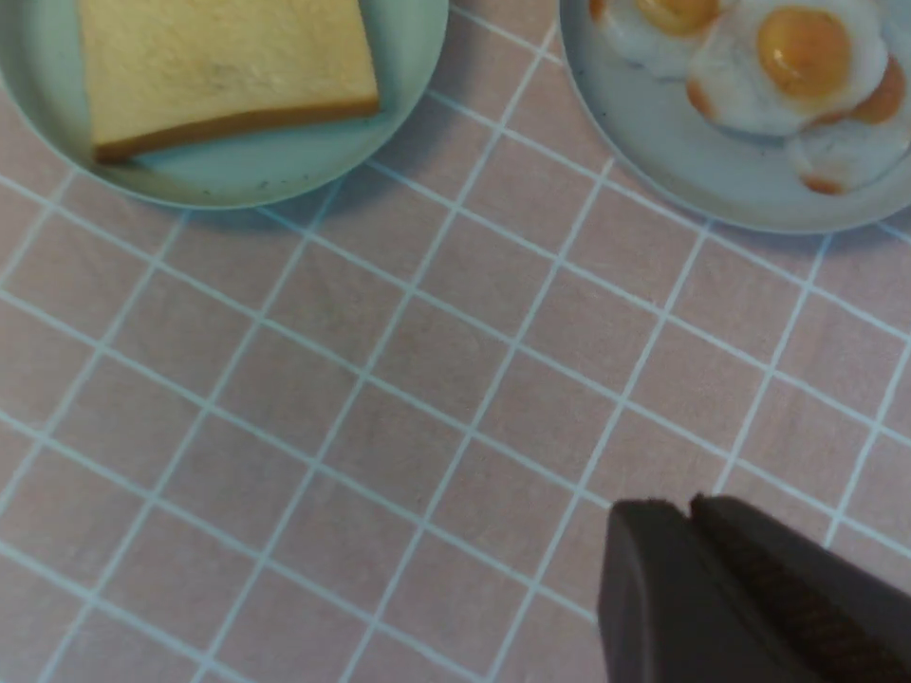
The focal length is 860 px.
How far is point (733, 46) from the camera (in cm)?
37.1
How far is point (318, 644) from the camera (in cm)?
32.3
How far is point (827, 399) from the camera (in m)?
0.355
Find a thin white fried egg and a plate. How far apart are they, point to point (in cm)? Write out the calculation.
Thin white fried egg: at (787, 67), depth ~ 36.3 cm
Plate: at (243, 172), depth ~ 35.8 cm
Difference across the image ~ 23.2 cm
Depth difference = 36.3 - 35.8 = 0.5 cm
Straight-line distance = sqrt(difference across the image**2 + depth difference**2) = sqrt(23.2**2 + 0.5**2) = 23.2 cm
